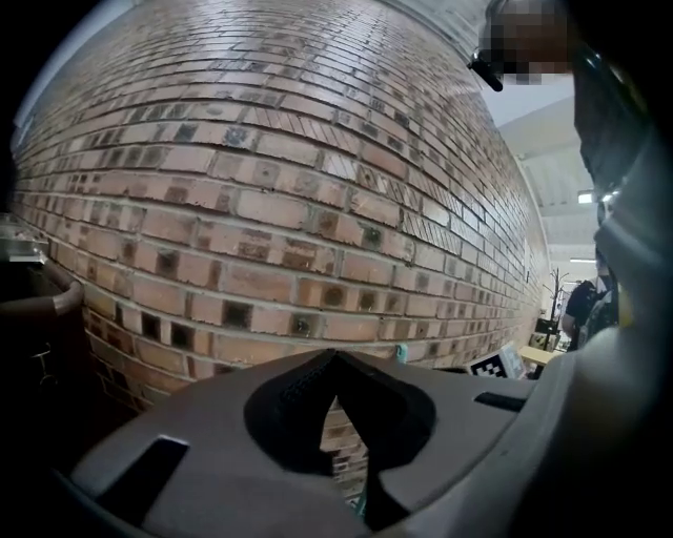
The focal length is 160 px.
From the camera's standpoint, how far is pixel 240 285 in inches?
8.97

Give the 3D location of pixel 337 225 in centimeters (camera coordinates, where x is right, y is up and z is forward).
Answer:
(-0.1, 7.9, 27.5)

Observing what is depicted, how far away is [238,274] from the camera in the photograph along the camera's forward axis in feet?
0.742

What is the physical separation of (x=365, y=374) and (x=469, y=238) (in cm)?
55.6

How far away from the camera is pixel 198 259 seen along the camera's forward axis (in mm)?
203

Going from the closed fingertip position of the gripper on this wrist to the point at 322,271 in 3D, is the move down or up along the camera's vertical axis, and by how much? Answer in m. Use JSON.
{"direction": "up", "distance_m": 0.050}

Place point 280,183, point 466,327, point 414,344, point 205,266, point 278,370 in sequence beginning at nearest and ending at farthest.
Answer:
point 278,370 < point 205,266 < point 280,183 < point 414,344 < point 466,327

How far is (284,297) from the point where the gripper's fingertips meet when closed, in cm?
17.1

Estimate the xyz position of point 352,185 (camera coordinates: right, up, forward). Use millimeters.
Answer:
(29, 161, 281)

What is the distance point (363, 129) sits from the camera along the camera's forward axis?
282 millimetres

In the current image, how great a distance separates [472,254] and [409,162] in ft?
1.171

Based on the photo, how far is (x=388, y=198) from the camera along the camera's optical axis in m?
0.308

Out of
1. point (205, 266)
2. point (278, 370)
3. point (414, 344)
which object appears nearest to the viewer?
point (278, 370)

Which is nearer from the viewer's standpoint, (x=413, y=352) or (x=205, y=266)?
(x=205, y=266)

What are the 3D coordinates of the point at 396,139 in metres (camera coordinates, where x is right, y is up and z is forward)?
(0.146, 0.322, 0.312)

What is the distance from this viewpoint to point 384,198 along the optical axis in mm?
305

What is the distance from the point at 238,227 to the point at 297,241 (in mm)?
97

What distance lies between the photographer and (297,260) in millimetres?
256

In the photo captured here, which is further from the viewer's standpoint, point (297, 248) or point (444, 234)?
point (444, 234)

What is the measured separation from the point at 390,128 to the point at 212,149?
15.45 inches

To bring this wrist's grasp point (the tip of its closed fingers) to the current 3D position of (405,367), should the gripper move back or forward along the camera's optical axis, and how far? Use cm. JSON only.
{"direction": "back", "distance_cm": 3.2}

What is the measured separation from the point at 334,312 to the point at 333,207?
0.622 feet

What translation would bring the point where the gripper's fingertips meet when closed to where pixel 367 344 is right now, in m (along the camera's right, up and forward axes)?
(0.055, -0.102, 0.199)

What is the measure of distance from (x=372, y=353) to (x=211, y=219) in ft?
1.293

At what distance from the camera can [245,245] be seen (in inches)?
8.97

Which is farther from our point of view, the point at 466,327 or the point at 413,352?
the point at 466,327

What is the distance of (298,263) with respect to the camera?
25.6 centimetres
